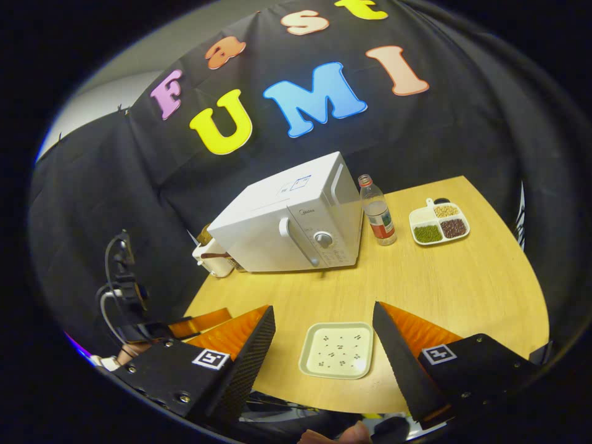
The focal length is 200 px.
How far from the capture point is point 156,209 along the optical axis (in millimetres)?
964

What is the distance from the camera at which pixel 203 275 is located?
1.206m

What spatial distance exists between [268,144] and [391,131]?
0.474 meters

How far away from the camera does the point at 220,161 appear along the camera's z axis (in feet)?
2.762

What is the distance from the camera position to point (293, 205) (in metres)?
0.415

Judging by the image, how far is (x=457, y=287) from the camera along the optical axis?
0.924 ft

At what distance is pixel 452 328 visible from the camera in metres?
0.222

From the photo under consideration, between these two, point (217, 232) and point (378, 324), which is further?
point (217, 232)

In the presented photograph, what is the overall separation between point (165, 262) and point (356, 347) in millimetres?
1289

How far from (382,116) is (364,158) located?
0.638 feet

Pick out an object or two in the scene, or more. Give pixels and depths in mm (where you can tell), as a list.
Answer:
- square speckled plate [337, 350]: 321 mm
- white microwave [295, 228]: 455 mm
- clear bottle [378, 213]
- wooden counter [455, 284]: 290 mm

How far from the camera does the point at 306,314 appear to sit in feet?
1.435

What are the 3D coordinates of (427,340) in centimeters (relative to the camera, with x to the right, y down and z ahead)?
(6.9, 7.4, 7.0)

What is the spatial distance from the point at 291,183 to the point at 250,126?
1.354 ft

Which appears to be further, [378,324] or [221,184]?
[221,184]

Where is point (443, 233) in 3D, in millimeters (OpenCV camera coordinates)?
(363, 31, 390)

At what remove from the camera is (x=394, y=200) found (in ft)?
2.109
